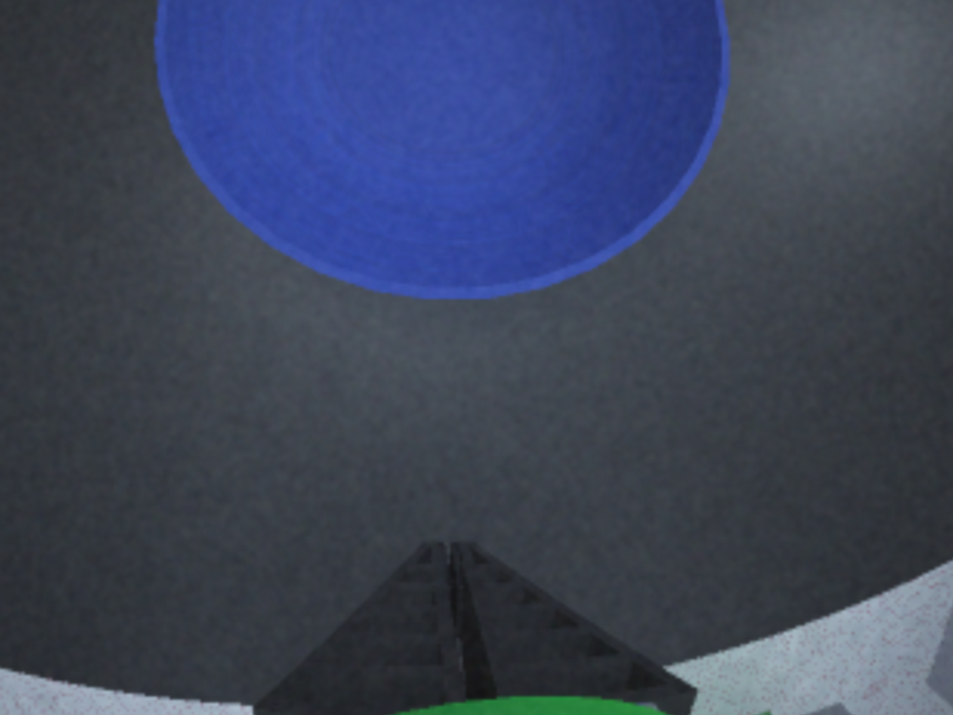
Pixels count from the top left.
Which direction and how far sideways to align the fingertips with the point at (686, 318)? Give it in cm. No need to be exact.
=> Right 9 centimetres
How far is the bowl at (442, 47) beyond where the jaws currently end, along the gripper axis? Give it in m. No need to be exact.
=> Roughly 0.07 metres
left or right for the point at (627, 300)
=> Right
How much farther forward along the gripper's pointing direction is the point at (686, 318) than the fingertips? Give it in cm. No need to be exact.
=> Roughly 8 centimetres
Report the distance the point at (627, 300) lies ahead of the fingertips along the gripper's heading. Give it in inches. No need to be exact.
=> Roughly 3 inches
